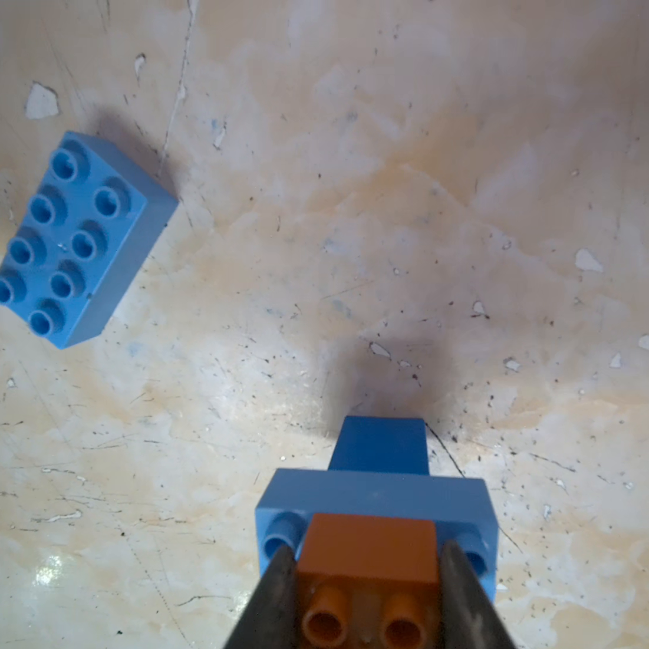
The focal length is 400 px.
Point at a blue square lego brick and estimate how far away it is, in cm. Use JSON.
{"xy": [98, 212], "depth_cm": 12.5}
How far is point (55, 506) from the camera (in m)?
0.186
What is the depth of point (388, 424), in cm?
15.2
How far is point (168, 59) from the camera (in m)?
0.134
